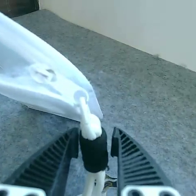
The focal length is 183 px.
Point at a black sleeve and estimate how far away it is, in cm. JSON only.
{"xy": [92, 149], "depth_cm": 11.7}
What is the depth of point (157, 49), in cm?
44.3
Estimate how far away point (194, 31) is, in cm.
37.0
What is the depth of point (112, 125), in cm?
28.0
